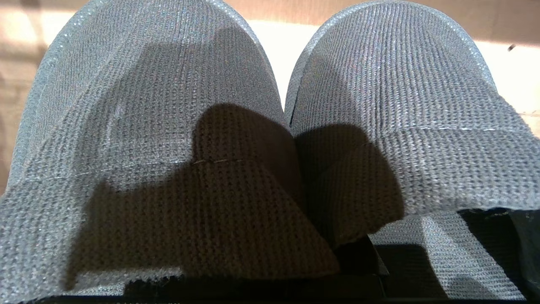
* **camera-to-point at <285, 66> distance:** 48.1 cm.
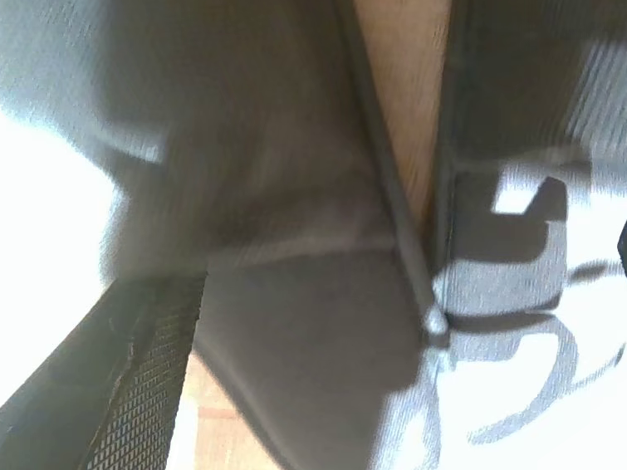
* **camera-to-point at <468, 386> distance:** 19.4 cm.
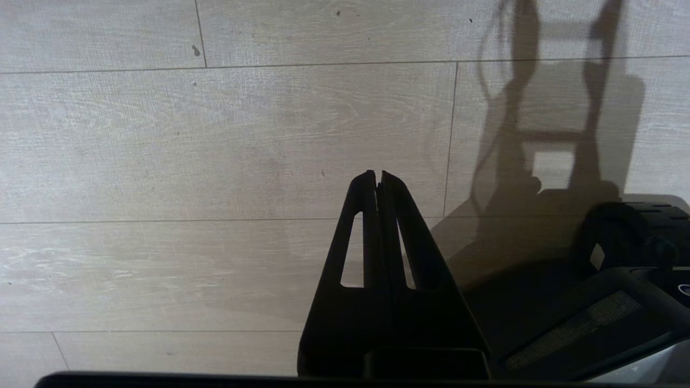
* **camera-to-point at <193, 31> distance:** 38.8 cm.
